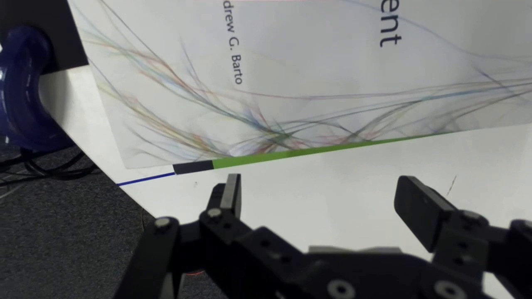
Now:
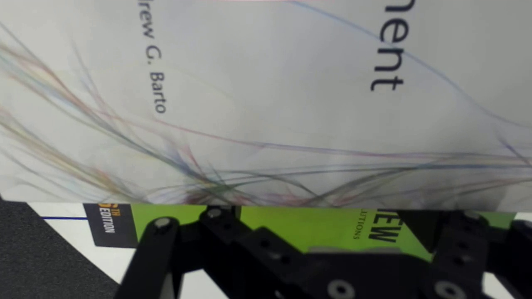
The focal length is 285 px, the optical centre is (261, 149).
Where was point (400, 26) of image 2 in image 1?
moved
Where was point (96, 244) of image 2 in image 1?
[176, 172]
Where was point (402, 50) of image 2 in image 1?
moved
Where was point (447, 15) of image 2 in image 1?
out of view
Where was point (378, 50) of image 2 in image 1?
moved
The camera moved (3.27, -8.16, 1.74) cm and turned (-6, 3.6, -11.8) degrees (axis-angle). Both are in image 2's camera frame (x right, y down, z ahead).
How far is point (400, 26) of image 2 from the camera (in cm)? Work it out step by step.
Match in image 1: it moved, so can't triangulate
Depth ≈ 8.8 cm
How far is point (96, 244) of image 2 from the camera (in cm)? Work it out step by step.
Match in image 1: (176, 172)
Lens distortion: small
With the camera's turn undone = (176, 172) rotated by (6, -3.6, 11.8) degrees = (156, 122)
Shift in y = 122 − 244 = -122 px
Pixels from centre = 122 − 149 = -27 px
Depth = (focal length × move down − pixels from centre × move ahead) / shift = (285 × (-8.16) − (-27) × 1.74) / (-122) = (-2325.6 − (-46.98)) / (-122) = -2278.62 / (-122) = 18.7 cm
